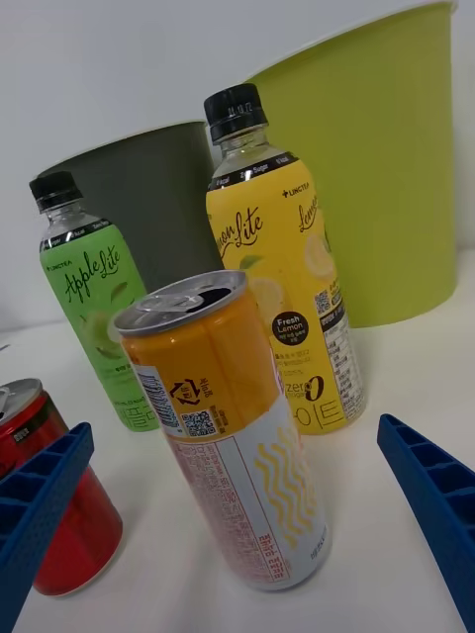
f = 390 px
what depth is the orange can at [231, 425] at
(Unit: cm) Round it. Reply in plain English. Answer: The orange can at [231, 425] is at a depth of 13 cm.
Depth to the spot at pixel [142, 485], please. (Unit: cm) Round it. Reply in plain English. Answer: The image puts the spot at pixel [142, 485] at a depth of 26 cm.
The spot at pixel [362, 580] from the orange can at [231, 425], distance? (Unit: cm) Round it. Reply in plain English. Answer: Going straight from the spot at pixel [362, 580] to the orange can at [231, 425] covers 10 cm.
How long would a straight line from the spot at pixel [430, 282] to the spot at pixel [362, 521] be? (Unit: cm) Round it. Reply in plain English. Answer: In the real scene, the spot at pixel [430, 282] and the spot at pixel [362, 521] are separated by 23 cm, point to point.
Estimate the true distance between the spot at pixel [399, 173] and the spot at pixel [431, 243]. (Unit: cm) Round it. Reply in plain English. Answer: In the real scene, the spot at pixel [399, 173] and the spot at pixel [431, 243] are separated by 7 cm, point to point.
So how far is the spot at pixel [99, 563] from the spot at pixel [142, 485]? (Unit: cm) Round it. Reply in plain English. Answer: The segment joining the spot at pixel [99, 563] and the spot at pixel [142, 485] has a length of 6 cm.
